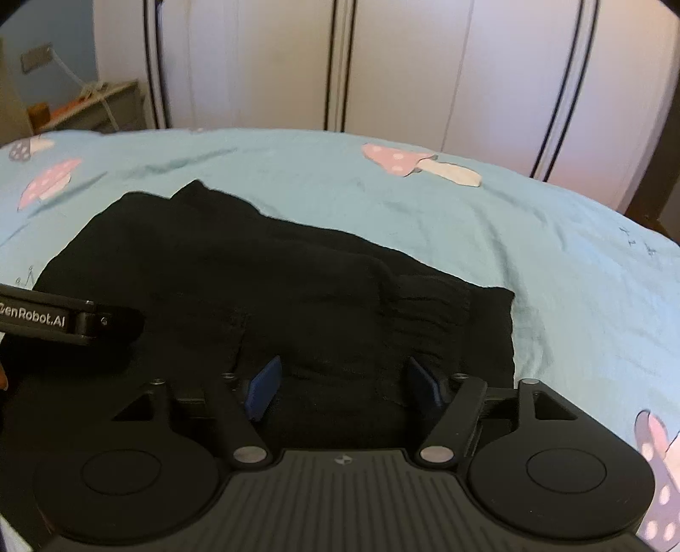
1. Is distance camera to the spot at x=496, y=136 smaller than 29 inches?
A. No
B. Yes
A. No
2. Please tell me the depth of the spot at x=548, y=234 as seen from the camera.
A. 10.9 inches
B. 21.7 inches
A. 10.9 inches
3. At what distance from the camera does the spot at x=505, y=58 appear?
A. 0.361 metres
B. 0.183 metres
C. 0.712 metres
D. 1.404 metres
C. 0.712 metres
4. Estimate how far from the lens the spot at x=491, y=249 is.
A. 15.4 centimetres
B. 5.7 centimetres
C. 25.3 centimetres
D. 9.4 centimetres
C. 25.3 centimetres
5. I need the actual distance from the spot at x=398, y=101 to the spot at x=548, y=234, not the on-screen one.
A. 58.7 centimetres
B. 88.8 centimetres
B. 88.8 centimetres
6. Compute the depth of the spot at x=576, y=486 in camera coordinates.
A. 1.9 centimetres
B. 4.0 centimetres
B. 4.0 centimetres
